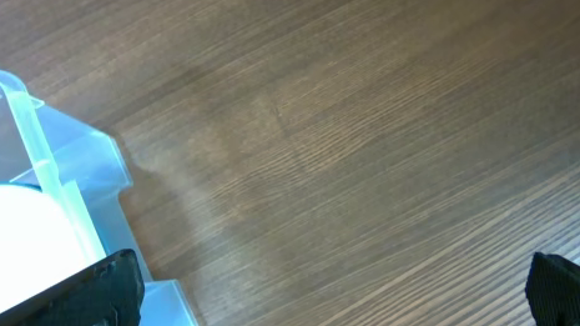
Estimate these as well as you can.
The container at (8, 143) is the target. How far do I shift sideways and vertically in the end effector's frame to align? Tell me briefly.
Move the gripper 11.7in left and 3.6in down.
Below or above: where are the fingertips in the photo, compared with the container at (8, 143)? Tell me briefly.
In the photo, the fingertips are below the container at (8, 143).
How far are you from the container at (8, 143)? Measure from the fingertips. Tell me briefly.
I estimate 15.5in.
